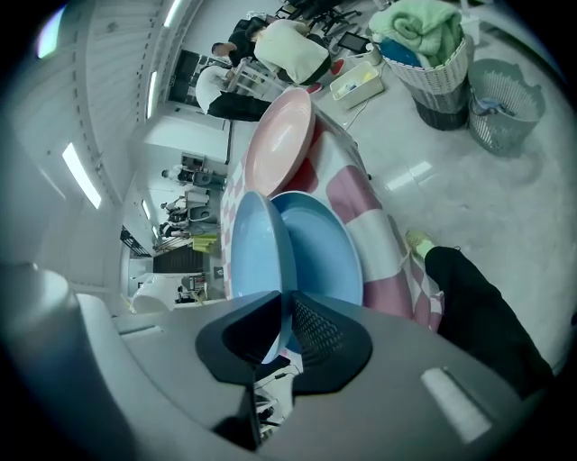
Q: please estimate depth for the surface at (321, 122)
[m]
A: The camera is 0.199 m from the surface at (321, 122).
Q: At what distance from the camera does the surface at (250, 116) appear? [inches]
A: The camera is 54.7 in from the surface at (250, 116).
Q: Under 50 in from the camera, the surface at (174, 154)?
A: no
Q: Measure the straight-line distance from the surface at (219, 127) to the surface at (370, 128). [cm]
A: It comes to 492.3 cm.
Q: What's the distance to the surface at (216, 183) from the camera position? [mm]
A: About 3330 mm.
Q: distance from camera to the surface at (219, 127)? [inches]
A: Roughly 144.4 in.
